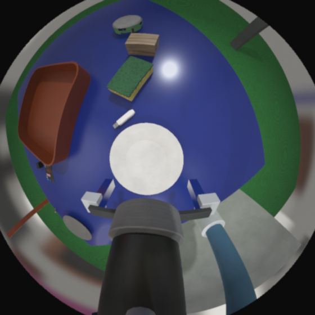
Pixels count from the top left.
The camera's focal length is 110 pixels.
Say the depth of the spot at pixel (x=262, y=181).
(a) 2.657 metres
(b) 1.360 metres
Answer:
b
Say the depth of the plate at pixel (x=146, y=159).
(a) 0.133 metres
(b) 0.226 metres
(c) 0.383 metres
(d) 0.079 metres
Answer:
b
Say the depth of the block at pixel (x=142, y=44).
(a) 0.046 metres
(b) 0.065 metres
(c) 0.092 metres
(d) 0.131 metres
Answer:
d
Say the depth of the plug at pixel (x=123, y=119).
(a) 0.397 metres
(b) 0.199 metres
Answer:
b
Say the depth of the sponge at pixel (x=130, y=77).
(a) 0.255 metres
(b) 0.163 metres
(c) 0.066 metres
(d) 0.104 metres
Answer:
b
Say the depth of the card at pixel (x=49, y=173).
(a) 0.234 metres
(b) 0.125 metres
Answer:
a
